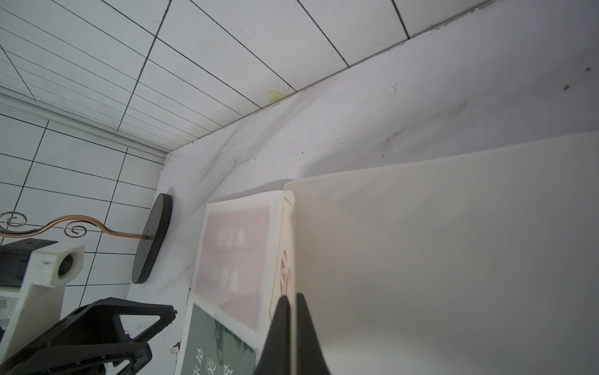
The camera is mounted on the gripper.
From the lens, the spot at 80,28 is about 10 in away.
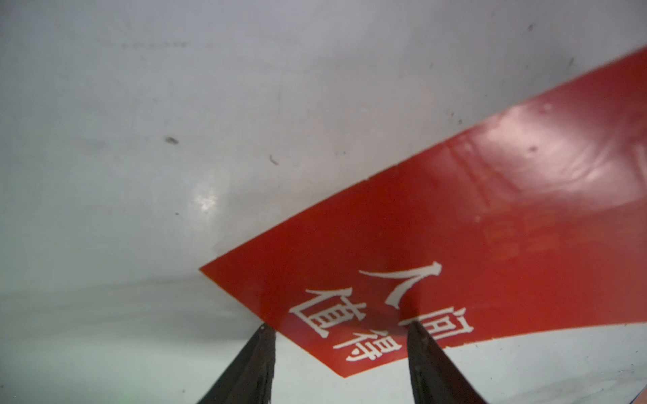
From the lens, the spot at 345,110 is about 3 in away.
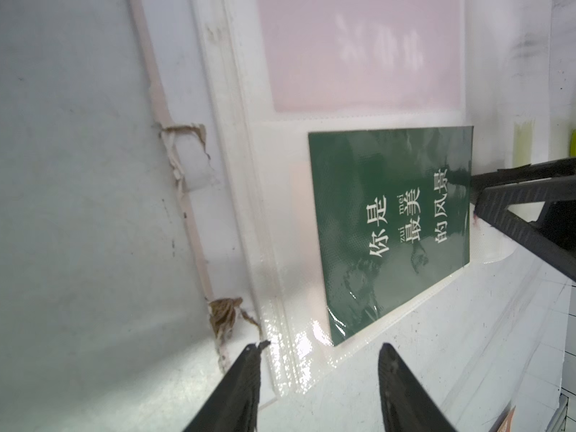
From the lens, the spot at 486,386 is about 10 in away.
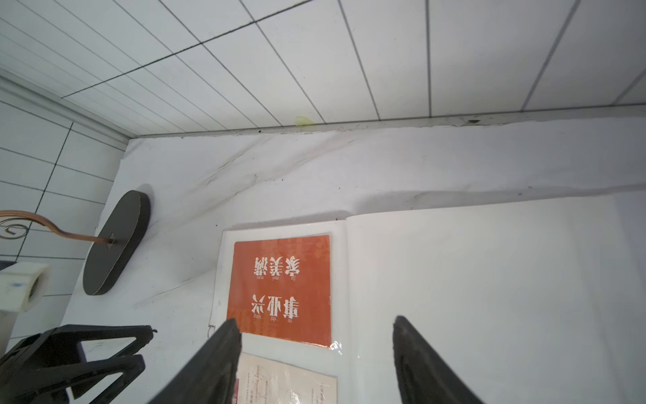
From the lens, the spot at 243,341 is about 11 in away.
